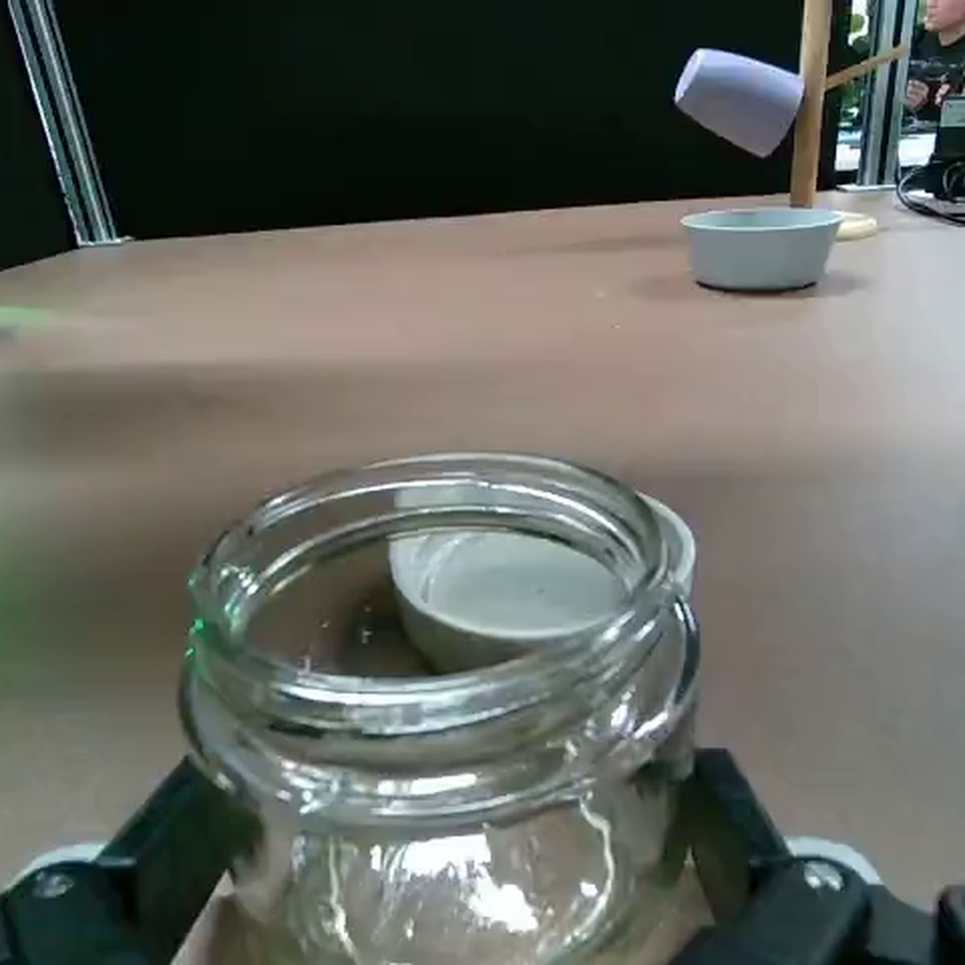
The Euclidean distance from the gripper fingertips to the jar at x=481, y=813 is 4.3cm.
